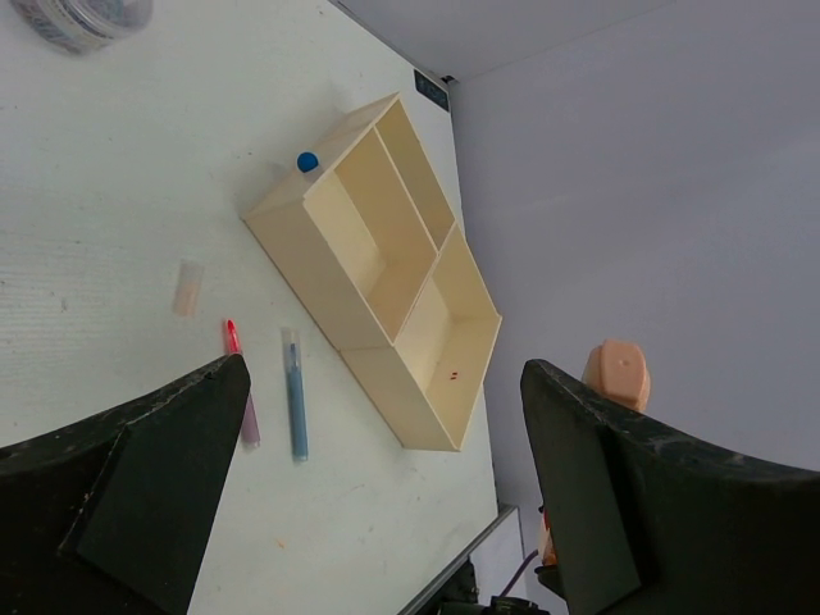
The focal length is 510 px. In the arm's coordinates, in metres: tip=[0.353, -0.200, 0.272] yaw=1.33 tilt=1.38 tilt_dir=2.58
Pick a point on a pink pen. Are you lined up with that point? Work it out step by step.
Pink pen: at (251, 438)
Going straight down, the gripper lands at: (382, 368)
Gap right in the picture: about 0.170 m, after correcting for the viewing angle (in raw pixels, the point is left of the landing spot)
Gap up in the picture: about -0.004 m
Picture right, in the arm's axes = (cos(yaw), sin(yaw)) = (cos(1.33), sin(1.33)) = (0.238, 0.971)
Picture up, in the arm's axes = (-sin(yaw), cos(yaw)) = (-0.971, 0.238)
Move = gap right * picture right + gap up * picture up = 0.170 * (0.238, 0.971) + (-0.004) * (-0.971, 0.238) = (0.044, 0.164) m
New position = tip + move = (0.353, -0.200) + (0.044, 0.164) = (0.397, -0.036) m
Distance to move = sqrt(0.044^2 + 0.164^2) = 0.170 m
Lined up (within 0.02 m)? 0.170 >= 0.02, so no
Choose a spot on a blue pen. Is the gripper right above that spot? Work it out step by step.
Blue pen: at (288, 333)
Going straight down, the gripper lands at: (382, 368)
Gap right in the picture: about 0.204 m, after correcting for the viewing angle (in raw pixels, the point is left of the landing spot)
Gap up in the picture: about 0.093 m
Picture right, in the arm's axes = (cos(yaw), sin(yaw)) = (cos(1.33), sin(1.33)) = (0.238, 0.971)
Picture up, in the arm's axes = (-sin(yaw), cos(yaw)) = (-0.971, 0.238)
Move = gap right * picture right + gap up * picture up = 0.204 * (0.238, 0.971) + 0.093 * (-0.971, 0.238) = (-0.042, 0.220) m
New position = tip + move = (0.353, -0.200) + (-0.042, 0.220) = (0.311, 0.020) m
Distance to move = sqrt((-0.042)^2 + 0.220^2) = 0.224 m
Lined up (within 0.02 m)? 0.224 >= 0.02, so no
